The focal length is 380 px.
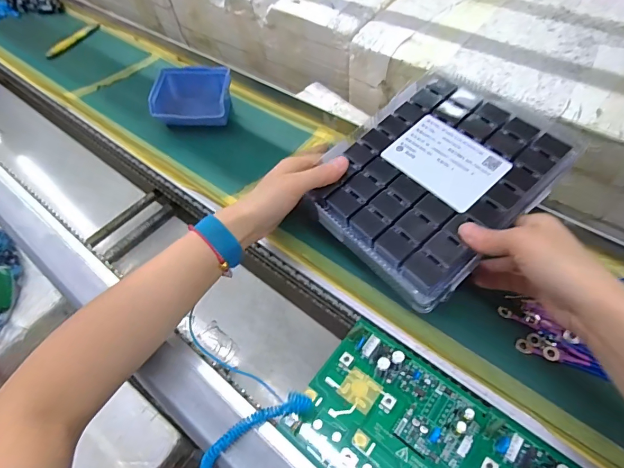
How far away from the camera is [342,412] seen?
1.044 ft

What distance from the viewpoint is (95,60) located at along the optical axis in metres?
0.77

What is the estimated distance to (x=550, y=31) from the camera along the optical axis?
49.8 cm

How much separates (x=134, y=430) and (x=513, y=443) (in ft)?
1.61

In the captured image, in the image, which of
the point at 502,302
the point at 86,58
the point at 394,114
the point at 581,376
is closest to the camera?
the point at 581,376

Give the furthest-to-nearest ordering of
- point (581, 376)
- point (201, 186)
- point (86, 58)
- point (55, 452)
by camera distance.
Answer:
1. point (86, 58)
2. point (201, 186)
3. point (581, 376)
4. point (55, 452)

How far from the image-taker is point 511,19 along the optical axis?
519mm

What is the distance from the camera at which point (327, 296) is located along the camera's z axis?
15.19 inches

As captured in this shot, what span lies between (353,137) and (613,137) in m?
0.27

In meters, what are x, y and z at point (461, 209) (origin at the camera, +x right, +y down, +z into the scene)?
(0.132, -0.022, 0.333)

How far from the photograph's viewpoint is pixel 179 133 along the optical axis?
55.2 centimetres

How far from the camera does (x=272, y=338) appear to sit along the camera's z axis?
462 millimetres

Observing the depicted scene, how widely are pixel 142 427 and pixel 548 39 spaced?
76.2 cm

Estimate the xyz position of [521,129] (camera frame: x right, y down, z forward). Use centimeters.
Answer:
(20.0, -10.0, 36.2)

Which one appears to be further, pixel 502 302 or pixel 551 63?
pixel 551 63

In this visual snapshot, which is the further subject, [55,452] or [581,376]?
[581,376]

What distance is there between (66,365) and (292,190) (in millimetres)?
219

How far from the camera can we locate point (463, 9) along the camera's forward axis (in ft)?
1.79

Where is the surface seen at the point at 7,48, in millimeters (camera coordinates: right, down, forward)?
(-589, -357, 728)

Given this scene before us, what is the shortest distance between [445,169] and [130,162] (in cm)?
43.4

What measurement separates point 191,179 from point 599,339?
0.42 meters

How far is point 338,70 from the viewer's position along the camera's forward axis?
622 millimetres
